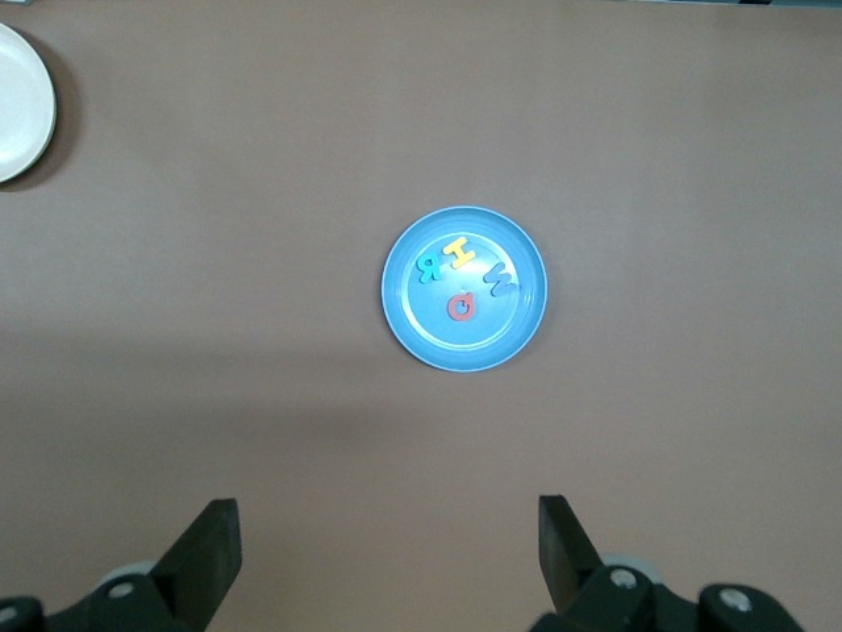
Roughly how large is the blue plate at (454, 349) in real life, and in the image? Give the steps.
Physical size ≈ 20.1 cm
Opposite edges: (380, 289), (547, 289)
Size in pixels = 547 - 380 = 167 px
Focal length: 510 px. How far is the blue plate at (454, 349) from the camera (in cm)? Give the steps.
Distance from the camera = focal length · physical size / size in pixels = 510 · 20.1 / 167 = 61.4 cm
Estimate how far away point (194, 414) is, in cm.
64.1
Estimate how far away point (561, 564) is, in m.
0.124
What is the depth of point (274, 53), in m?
0.617
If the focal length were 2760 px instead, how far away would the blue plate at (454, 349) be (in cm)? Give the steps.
Distance from the camera = focal length · physical size / size in pixels = 2760 · 20.1 / 167 = 332.2 cm
